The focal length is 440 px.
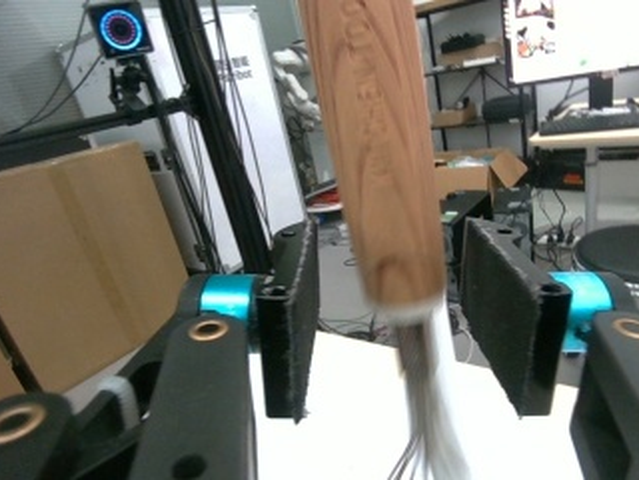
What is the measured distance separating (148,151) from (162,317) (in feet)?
2.642

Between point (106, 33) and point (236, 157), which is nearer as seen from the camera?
point (106, 33)

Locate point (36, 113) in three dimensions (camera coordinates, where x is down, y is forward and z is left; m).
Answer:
(-0.673, 2.386, 1.493)

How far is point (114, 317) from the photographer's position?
193.6 centimetres

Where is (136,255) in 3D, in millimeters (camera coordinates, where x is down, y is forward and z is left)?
(68, 2005, 817)

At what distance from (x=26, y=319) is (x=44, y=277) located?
165 millimetres

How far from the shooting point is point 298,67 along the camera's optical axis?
2.724 meters

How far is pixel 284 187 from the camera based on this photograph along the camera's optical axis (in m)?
2.555

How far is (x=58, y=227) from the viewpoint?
177.6 centimetres

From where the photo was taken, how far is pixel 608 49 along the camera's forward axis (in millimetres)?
1324

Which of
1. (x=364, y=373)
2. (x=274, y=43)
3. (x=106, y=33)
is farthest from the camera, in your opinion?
(x=274, y=43)

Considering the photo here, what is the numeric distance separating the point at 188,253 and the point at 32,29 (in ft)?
4.701

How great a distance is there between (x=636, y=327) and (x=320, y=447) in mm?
441

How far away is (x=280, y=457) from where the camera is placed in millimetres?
455

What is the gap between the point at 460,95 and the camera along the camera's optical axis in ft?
9.525

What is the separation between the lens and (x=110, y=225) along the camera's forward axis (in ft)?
6.305

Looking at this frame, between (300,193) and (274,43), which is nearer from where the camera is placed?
(300,193)

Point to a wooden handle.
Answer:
(374,151)
